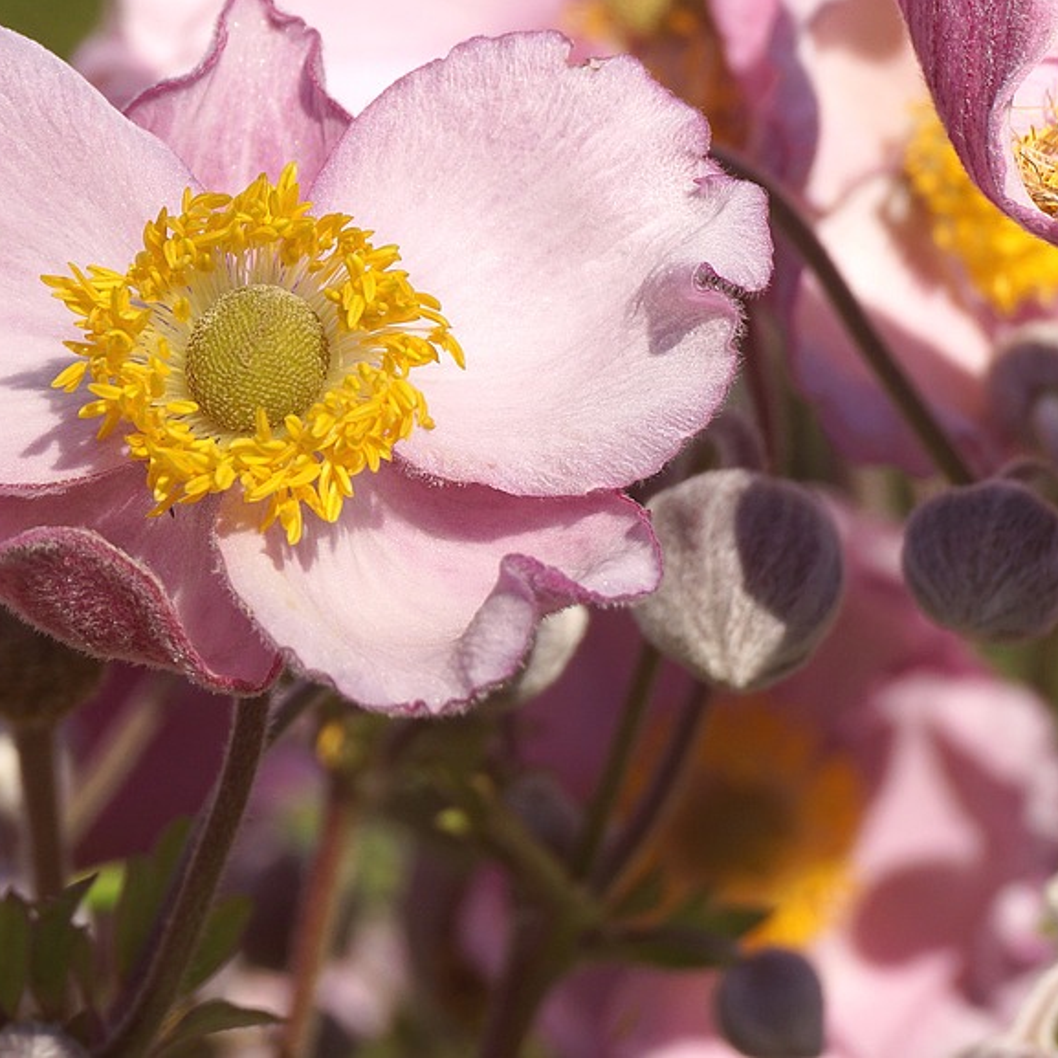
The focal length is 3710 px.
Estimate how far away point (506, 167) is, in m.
0.219
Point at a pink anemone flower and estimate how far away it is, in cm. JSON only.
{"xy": [264, 338], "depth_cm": 22.6}
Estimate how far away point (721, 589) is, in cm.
21.9
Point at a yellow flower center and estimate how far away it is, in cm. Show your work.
Pixel: (252, 352)
Edges: (79, 329), (459, 362)
Size in the image = √((459 - 79)² + (362 - 329)²) = 381 px
Actual size ≈ 2.3 cm
Distance = focal length × actual size / size in the image = 3710 × 2.3 / 381 = 22.4 cm
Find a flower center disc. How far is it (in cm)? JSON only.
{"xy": [257, 358], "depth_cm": 22.6}
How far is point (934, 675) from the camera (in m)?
0.283
